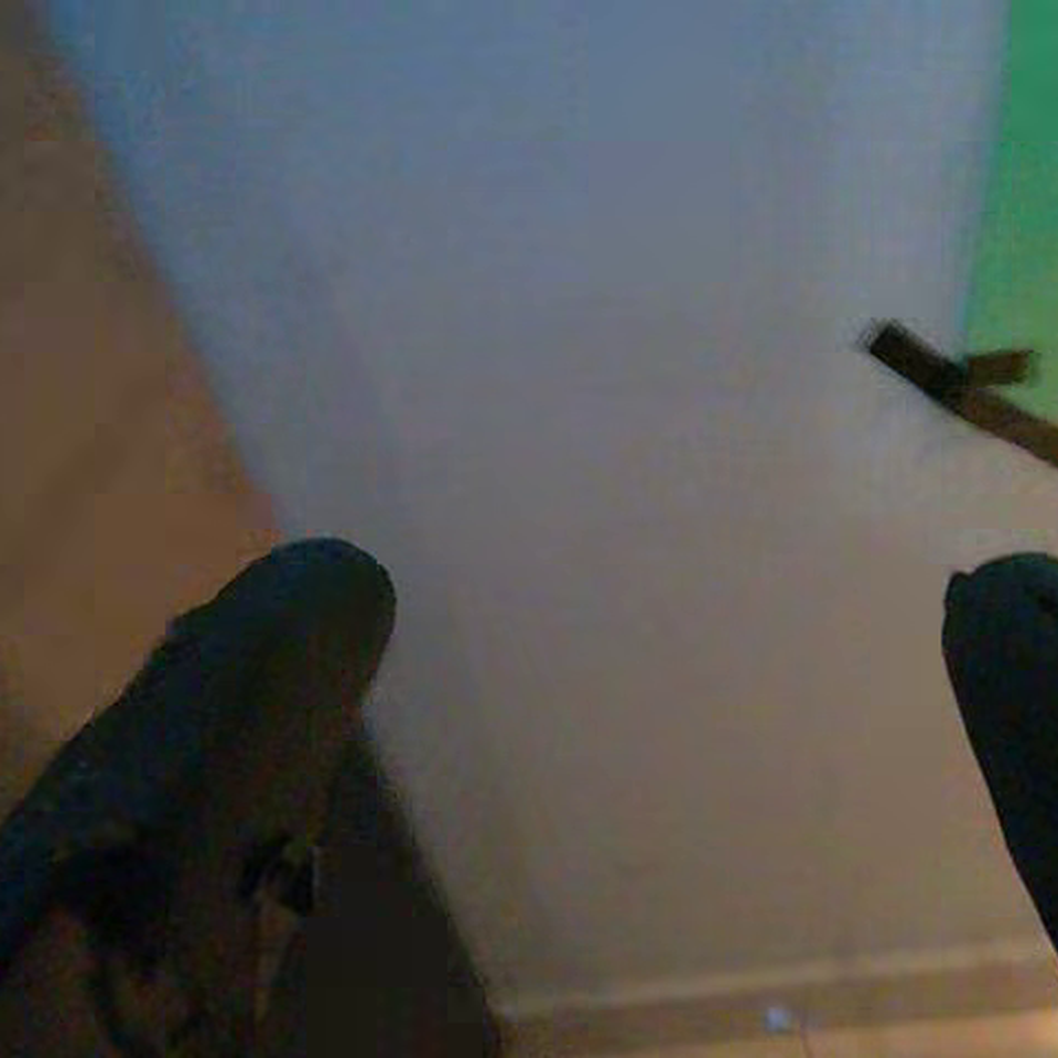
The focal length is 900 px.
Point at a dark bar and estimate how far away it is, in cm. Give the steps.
Pixel: (977, 395)
Endpoints: (964, 419), (999, 350)
Span in pixels = √((999 - 964)² + (419 - 350)²) = 77 px
Physical span ≈ 3.4 cm
Distance from the camera = focal length × physical span / span in pixels = 900 × 3.4 / 77 = 39.7 cm
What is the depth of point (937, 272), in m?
0.368
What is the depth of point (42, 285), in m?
0.302
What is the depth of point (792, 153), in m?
0.337
